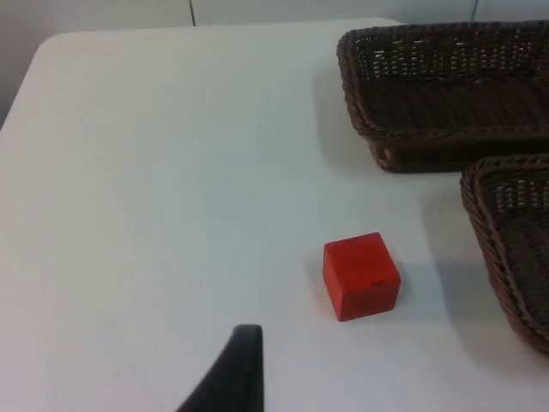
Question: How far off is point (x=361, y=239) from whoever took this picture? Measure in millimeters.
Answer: I'd say 437mm.

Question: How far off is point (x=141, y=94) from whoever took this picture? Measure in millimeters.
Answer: I'd say 649mm.

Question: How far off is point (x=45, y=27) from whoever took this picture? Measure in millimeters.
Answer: I'd say 743mm.

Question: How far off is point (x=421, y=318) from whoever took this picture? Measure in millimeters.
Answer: I'd say 440mm.

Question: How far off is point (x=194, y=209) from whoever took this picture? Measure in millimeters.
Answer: I'd say 524mm.

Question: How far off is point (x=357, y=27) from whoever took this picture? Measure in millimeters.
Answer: I'd say 736mm.

